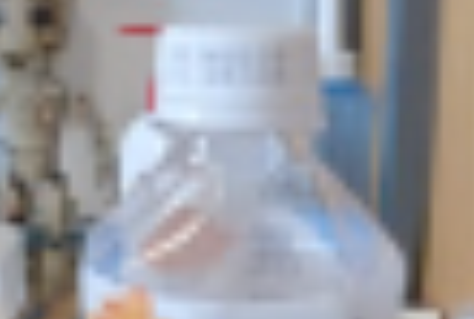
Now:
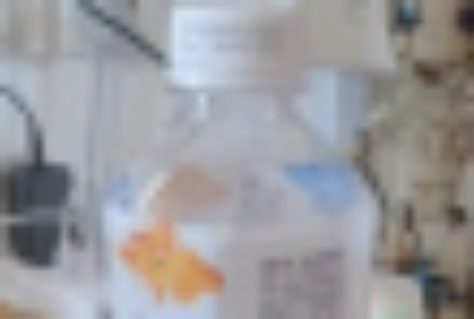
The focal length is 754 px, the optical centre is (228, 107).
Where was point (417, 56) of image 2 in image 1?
[4, 48]
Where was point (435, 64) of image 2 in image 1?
[18, 54]
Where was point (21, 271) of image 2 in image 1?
out of view
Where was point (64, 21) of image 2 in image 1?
out of view
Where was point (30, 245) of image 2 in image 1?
out of view
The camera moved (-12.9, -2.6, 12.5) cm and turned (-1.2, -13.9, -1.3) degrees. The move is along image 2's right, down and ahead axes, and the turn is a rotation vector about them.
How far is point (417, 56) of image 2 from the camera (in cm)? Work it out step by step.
Same point in image 1: (4, 48)
Lens distortion: too large to triangulate
Estimated depth ≈ 39.0 cm
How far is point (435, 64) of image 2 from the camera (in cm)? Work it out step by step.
Same point in image 1: (18, 54)
Lens distortion: too large to triangulate
Estimated depth ≈ 38.9 cm
